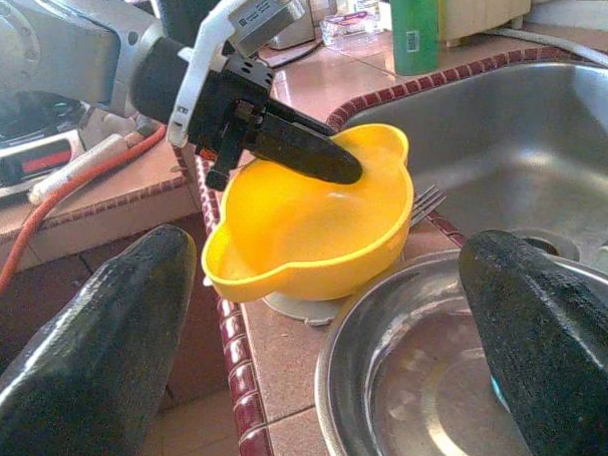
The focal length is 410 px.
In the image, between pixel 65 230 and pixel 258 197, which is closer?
pixel 258 197

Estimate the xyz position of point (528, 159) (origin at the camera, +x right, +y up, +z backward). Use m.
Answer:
(0.314, 0.096, -0.563)

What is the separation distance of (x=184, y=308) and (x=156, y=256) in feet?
0.060

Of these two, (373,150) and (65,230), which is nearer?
(373,150)

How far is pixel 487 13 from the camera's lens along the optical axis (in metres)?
0.561

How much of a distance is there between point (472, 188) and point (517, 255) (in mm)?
530

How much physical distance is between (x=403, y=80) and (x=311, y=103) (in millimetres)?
127

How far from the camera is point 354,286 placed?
0.687ft

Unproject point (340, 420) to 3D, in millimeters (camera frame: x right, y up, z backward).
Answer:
(15, -79, -166)

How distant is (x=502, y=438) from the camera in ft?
0.528

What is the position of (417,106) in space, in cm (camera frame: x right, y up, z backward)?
(14.8, 15.8, -52.2)

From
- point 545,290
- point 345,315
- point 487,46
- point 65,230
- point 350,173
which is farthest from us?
point 65,230

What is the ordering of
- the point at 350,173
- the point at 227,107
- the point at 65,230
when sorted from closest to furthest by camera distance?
the point at 227,107
the point at 350,173
the point at 65,230

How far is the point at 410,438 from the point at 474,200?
1.470 ft

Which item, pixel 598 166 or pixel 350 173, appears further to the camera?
pixel 598 166

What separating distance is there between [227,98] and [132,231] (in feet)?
1.831

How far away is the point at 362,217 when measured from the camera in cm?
25.1

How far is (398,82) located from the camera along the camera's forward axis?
1.742ft

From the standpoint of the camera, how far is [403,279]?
21.2 centimetres

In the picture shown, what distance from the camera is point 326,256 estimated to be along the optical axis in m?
0.241

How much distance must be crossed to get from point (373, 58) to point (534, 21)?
0.245 meters

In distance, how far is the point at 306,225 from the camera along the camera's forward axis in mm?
265

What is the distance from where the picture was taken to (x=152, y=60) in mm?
217
